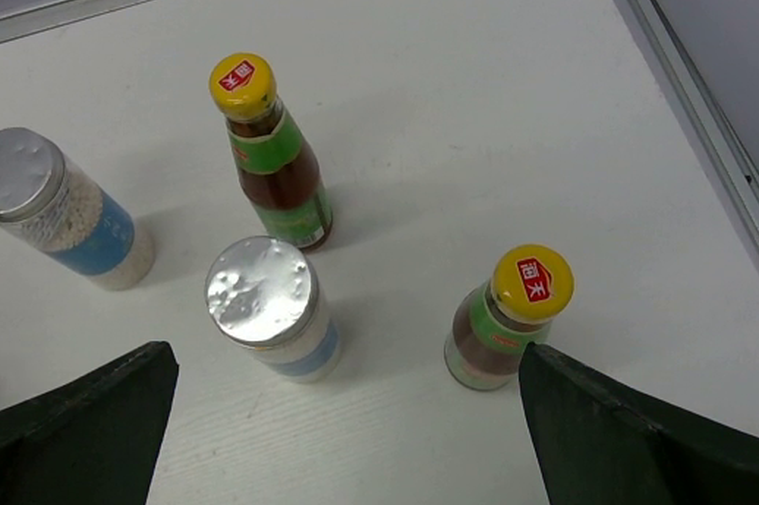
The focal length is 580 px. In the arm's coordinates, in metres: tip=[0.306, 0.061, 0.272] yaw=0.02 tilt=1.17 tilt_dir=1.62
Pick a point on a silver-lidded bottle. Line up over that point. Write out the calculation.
Silver-lidded bottle: pixel (21, 182)
Where the gripper would land: (384, 423)
Gap right in the picture ≈ -0.198 m
Gap up in the picture ≈ 0.125 m
Picture right, in the arm's axes = (cos(yaw), sin(yaw)) = (cos(0.02), sin(0.02)) = (1.000, 0.020)
Picture up, in the arm's axes = (-sin(yaw), cos(yaw)) = (-0.020, 1.000)
Move = gap right × picture right + gap up × picture up = -0.198 × (1.000, 0.020) + 0.125 × (-0.020, 1.000) = (-0.201, 0.121) m
Target = tip + move = (0.306, 0.061) + (-0.201, 0.121) = (0.105, 0.182) m
Length of the move = √((-0.201)² + 0.121²) = 0.235 m
Lined up before the move (within 0.02 m)? 0.235 ≥ 0.02, so no
